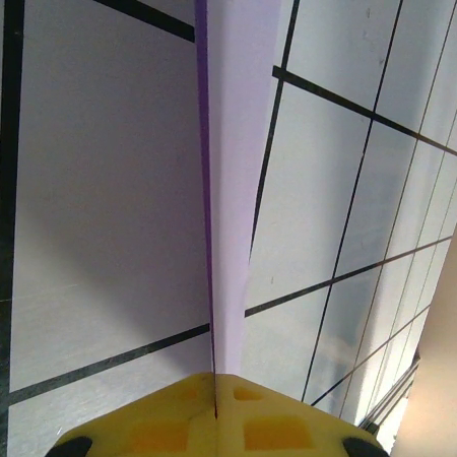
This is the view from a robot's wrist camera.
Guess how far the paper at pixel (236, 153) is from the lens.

Approx. 0.141 meters.

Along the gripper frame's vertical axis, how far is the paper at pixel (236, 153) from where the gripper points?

Up by 0.039 meters.

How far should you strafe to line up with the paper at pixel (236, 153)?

Right by 0.010 meters.

